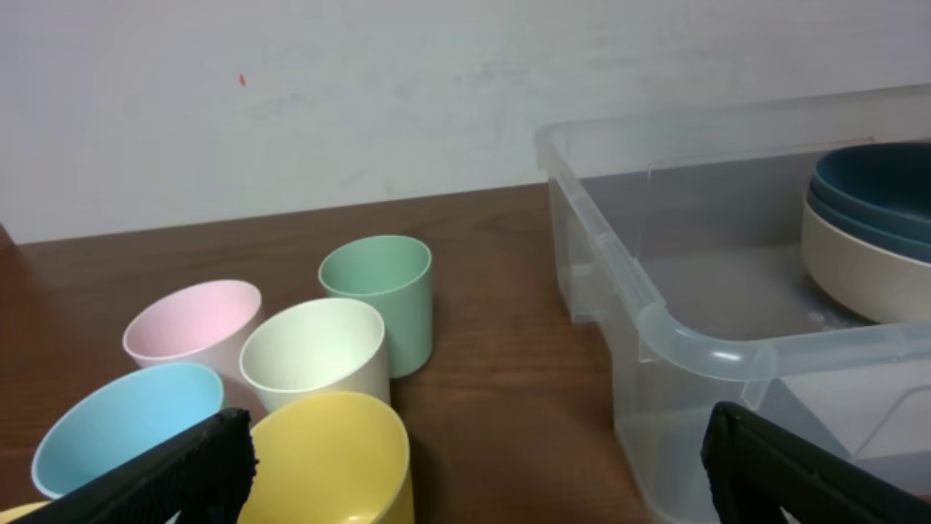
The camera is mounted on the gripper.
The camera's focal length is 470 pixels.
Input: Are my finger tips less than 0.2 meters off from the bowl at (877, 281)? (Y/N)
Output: N.
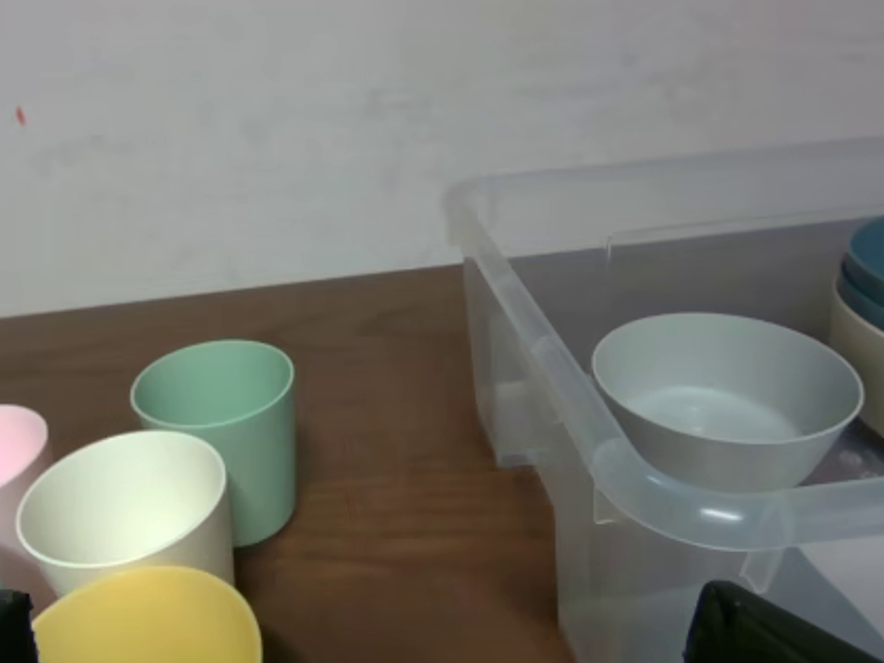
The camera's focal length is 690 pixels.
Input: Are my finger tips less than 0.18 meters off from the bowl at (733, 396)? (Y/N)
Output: N.
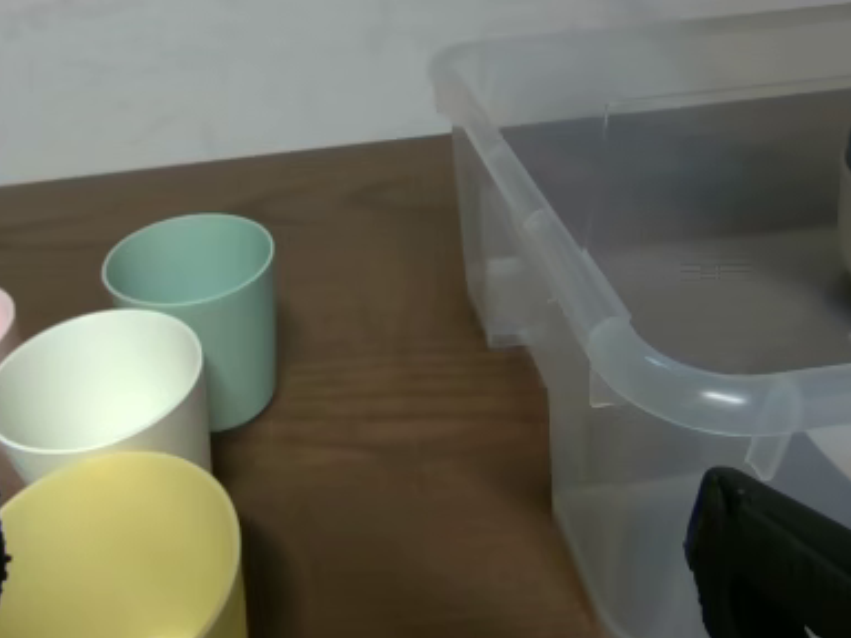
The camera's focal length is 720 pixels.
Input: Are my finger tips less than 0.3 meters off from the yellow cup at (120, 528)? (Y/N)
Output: Y.
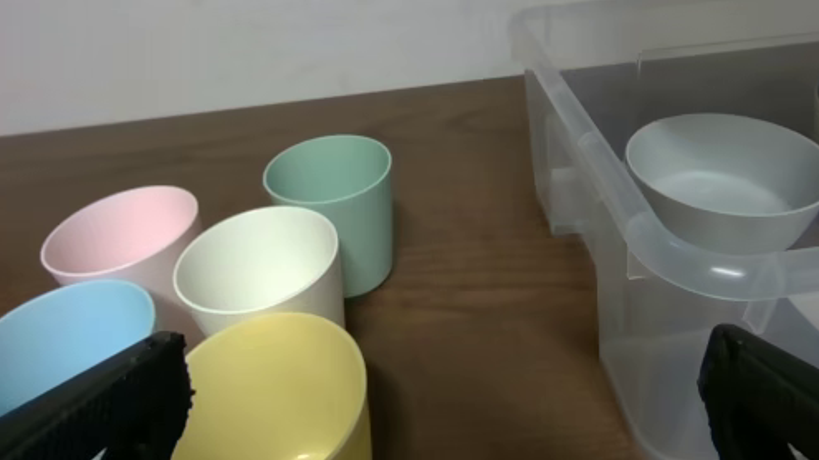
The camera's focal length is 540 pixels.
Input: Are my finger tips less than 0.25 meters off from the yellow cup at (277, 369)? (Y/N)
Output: Y.
